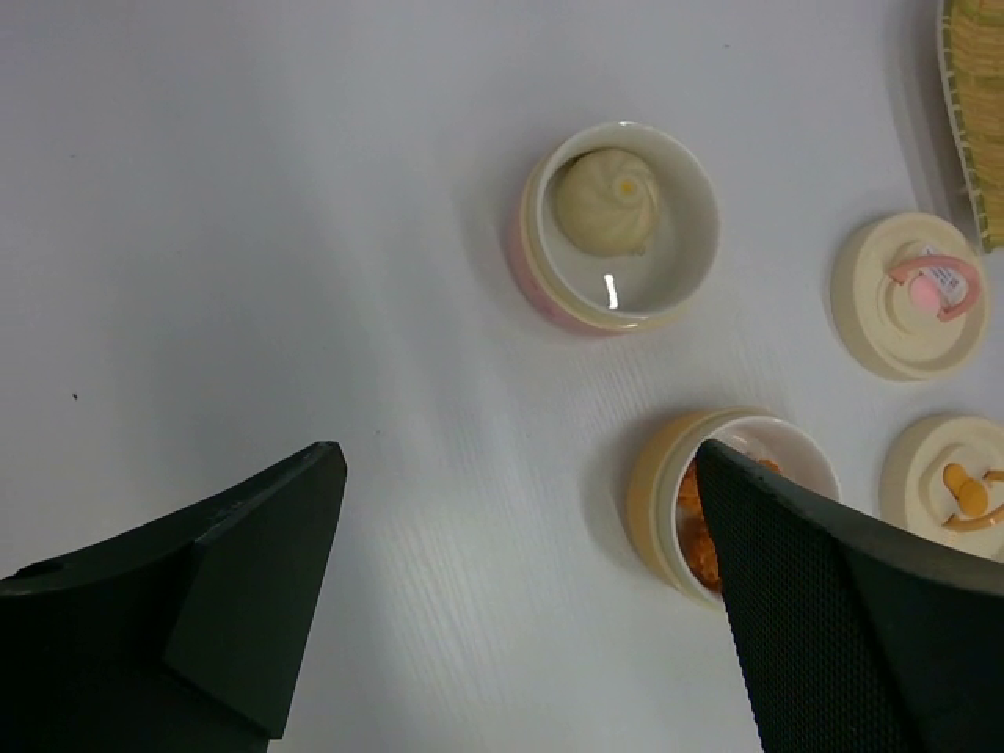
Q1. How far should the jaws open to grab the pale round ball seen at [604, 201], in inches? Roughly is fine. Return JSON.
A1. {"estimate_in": 2}

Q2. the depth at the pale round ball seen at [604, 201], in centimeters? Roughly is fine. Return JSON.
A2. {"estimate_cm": 33}

